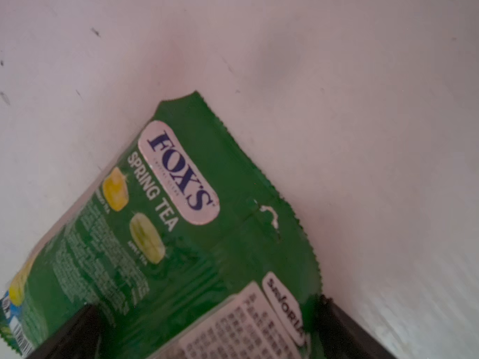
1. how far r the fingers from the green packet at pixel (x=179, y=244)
35 mm
